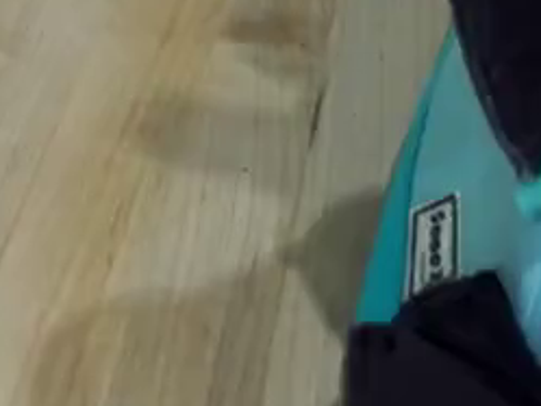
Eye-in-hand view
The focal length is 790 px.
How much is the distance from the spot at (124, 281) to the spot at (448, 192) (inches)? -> about 4.4 inches
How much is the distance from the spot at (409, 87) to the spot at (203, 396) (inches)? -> about 6.0 inches
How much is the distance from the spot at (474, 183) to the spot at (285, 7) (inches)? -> about 6.6 inches
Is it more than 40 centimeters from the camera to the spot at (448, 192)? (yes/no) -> no
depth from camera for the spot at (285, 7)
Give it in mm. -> about 341 millimeters
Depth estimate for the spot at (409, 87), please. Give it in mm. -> about 320 millimeters
